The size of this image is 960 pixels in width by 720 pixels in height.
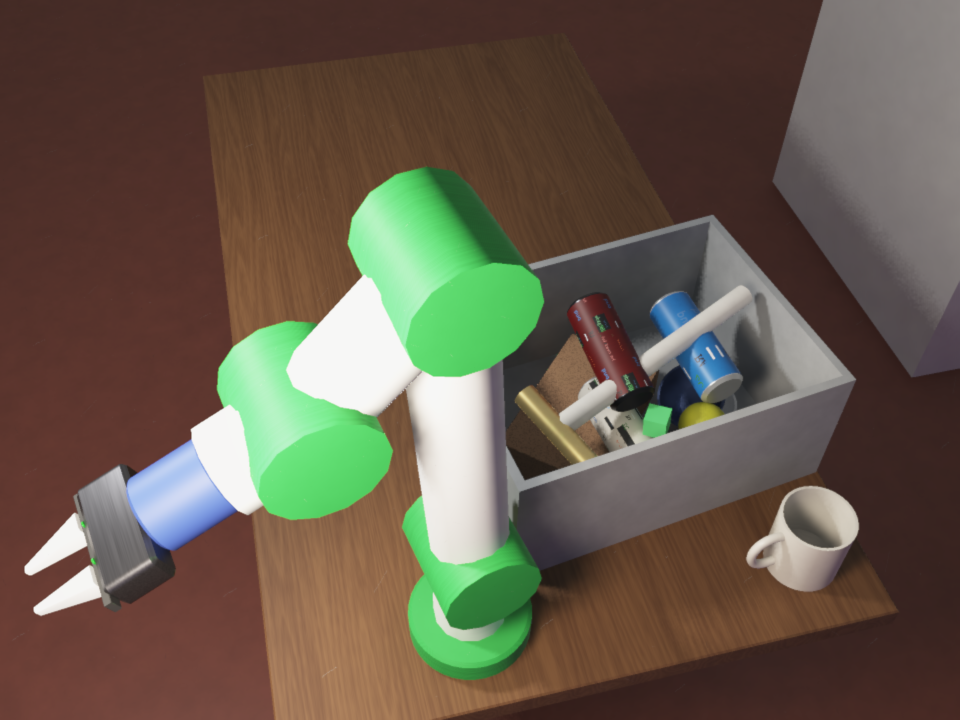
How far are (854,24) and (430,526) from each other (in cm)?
187.5

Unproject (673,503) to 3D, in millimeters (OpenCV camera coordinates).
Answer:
(218, 162, 1136)

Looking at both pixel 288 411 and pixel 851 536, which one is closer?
pixel 288 411

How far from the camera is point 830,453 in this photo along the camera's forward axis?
215.2 centimetres

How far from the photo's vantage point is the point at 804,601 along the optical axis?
1104 millimetres

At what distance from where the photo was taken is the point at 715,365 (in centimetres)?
113.7

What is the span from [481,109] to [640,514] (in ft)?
2.870

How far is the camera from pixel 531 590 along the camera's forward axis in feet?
3.167

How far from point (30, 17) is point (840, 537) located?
3.202 m

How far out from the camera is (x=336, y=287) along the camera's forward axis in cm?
143.1

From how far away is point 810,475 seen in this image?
1.218m

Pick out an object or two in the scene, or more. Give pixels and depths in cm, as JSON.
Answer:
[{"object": "cube", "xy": [656, 421], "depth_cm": 110.4}, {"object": "can", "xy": [702, 351], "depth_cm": 114.9}]

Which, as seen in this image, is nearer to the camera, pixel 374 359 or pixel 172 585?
pixel 374 359

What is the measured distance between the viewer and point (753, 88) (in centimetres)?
309.6

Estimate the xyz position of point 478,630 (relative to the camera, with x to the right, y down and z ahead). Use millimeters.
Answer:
(-2, 272, 1014)

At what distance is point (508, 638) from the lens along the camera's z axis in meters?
1.033

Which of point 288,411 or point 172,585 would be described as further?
point 172,585

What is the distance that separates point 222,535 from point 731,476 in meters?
1.187
